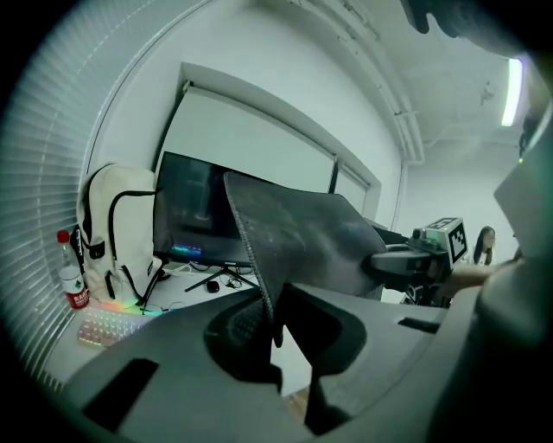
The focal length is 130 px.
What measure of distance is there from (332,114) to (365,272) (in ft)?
3.963

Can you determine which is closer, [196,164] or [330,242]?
[330,242]

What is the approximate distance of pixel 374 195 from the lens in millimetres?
1510

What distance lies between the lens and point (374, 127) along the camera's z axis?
1218 millimetres

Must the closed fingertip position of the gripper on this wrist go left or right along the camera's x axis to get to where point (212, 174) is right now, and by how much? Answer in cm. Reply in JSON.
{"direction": "left", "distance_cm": 22.8}

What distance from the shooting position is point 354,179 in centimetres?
142.7

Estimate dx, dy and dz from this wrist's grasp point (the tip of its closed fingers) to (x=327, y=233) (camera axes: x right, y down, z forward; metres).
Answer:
(0.055, -0.037, 0.049)

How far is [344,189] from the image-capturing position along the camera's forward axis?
1357 mm

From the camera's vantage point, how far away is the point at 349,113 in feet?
3.126

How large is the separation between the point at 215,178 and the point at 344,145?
1.083 metres

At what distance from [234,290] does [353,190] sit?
1607mm

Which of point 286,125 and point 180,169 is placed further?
point 286,125

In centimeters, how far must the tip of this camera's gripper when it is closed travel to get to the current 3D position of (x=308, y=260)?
3.2

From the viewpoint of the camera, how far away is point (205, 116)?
1.967ft

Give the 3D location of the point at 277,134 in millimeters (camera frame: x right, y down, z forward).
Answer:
(-1, -611, 835)

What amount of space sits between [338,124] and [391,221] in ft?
6.754

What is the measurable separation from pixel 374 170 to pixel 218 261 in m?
1.778

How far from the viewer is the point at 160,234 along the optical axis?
1.207 ft

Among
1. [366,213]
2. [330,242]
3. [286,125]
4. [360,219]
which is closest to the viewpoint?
[330,242]

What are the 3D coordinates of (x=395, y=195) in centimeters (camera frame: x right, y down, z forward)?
(210.2, -43.3, 186.0)

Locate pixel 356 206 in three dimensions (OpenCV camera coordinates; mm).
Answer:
(1012, -178, 1536)

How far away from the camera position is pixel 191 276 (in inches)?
18.98

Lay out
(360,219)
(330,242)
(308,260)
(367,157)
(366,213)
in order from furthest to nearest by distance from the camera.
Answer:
(366,213) > (367,157) > (360,219) > (330,242) > (308,260)

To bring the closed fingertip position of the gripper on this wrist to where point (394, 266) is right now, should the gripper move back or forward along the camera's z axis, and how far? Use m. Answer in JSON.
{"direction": "forward", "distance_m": 0.036}

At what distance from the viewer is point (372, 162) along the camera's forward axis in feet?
4.106

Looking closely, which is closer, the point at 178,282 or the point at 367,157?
the point at 178,282

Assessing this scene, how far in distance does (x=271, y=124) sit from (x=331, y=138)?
1.599 feet
